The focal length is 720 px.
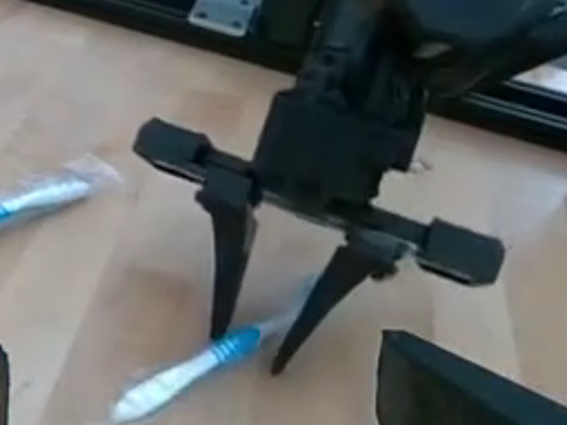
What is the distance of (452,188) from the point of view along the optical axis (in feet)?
1.831

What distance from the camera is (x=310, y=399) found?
14.28 inches

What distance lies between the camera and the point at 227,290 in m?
0.358

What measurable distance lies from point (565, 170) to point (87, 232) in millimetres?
400

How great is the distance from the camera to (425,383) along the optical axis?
0.096 m

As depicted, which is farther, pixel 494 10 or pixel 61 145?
pixel 61 145

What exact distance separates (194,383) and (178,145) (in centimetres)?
12.1

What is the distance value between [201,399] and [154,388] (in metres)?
0.023

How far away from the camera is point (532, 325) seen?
0.460 m

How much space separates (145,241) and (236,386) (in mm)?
107

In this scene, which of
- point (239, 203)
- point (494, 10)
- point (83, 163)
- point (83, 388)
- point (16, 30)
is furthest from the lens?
point (16, 30)

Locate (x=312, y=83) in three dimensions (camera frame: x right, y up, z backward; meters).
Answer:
(0.011, 0.057, -0.332)

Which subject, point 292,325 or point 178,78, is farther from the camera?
point 178,78

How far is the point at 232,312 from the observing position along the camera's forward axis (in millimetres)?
391

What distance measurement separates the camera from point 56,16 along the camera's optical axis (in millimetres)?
595

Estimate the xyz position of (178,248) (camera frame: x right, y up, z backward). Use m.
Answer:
(-0.062, -0.021, -0.417)

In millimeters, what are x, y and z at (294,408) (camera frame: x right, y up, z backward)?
(4, -94, -354)

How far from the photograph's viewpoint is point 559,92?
0.694 meters

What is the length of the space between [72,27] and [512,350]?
0.410 meters

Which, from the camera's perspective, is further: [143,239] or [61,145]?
[61,145]

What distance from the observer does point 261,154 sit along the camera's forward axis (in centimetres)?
33.4

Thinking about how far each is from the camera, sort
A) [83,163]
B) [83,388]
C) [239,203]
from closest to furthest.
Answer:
[83,388] < [239,203] < [83,163]

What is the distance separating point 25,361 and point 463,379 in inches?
10.85
